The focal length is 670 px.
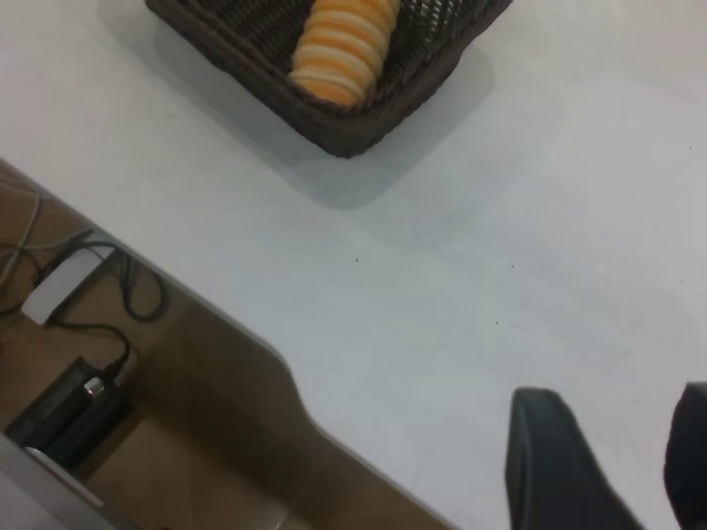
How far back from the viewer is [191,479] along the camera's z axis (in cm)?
119.4

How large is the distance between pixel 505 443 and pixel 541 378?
0.050m

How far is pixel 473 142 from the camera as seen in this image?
0.514 meters

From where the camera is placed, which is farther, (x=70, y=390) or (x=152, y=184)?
(x=70, y=390)

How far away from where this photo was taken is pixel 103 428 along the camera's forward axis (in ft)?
3.952

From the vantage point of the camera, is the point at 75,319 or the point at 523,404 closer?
the point at 523,404

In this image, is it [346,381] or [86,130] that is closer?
[346,381]

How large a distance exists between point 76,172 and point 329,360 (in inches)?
9.12

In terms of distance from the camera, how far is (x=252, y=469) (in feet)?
3.944

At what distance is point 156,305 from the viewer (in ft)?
4.371

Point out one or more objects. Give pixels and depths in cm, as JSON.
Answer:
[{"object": "basket", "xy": [366, 117], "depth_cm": 42.2}, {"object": "bread", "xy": [340, 50], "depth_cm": 46.8}]

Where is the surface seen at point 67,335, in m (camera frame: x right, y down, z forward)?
(-0.539, 0.125, 1.307)

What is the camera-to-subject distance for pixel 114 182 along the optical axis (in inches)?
19.18

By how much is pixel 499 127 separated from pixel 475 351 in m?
0.186

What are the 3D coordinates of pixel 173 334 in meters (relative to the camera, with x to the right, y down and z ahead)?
(-0.337, 0.123, 1.308)

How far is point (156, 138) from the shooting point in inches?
19.87

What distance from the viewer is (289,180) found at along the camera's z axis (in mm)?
494

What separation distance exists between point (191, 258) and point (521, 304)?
0.228 metres
